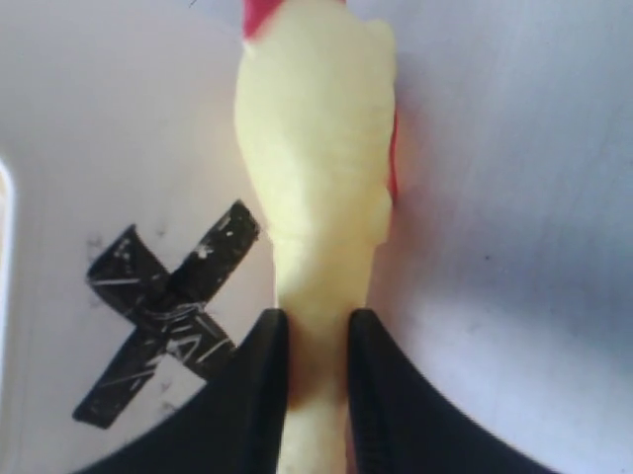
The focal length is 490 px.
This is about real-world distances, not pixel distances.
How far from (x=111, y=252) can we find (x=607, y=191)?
0.350 ft

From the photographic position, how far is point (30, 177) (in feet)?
0.305

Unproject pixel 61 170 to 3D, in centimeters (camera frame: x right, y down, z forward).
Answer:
(-5.0, -0.9, 9.7)

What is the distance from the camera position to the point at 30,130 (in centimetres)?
9.2

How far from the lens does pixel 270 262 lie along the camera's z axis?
14.1 centimetres

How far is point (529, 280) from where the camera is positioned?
114 mm

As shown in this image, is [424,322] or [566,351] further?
[424,322]

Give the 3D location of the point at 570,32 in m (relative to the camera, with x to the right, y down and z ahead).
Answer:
(0.056, -0.041, 0.109)

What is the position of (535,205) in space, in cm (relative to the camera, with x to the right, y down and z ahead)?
(5.1, -0.2, 11.3)

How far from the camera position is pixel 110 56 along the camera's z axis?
104mm

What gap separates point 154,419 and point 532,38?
133mm

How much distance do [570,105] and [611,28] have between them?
0.056ft

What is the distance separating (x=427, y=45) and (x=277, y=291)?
79 millimetres

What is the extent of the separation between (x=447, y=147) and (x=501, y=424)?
70 millimetres

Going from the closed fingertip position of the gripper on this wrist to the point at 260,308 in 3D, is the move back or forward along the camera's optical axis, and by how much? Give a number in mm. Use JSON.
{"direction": "forward", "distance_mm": 23}

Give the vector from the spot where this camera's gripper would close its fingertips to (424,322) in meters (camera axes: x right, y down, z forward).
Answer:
(0.028, -0.002, 0.014)

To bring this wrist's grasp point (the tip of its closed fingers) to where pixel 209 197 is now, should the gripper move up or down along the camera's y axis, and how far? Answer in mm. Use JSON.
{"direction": "up", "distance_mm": 36}

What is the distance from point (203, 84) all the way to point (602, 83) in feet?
0.294

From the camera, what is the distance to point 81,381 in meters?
0.111

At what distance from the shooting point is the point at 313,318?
0.112 metres

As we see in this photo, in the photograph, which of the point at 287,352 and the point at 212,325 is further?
the point at 212,325

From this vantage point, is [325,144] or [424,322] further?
[424,322]

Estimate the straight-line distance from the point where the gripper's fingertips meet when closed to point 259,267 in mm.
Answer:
31

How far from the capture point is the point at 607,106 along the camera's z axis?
0.338 ft

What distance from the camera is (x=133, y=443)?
6.5 cm
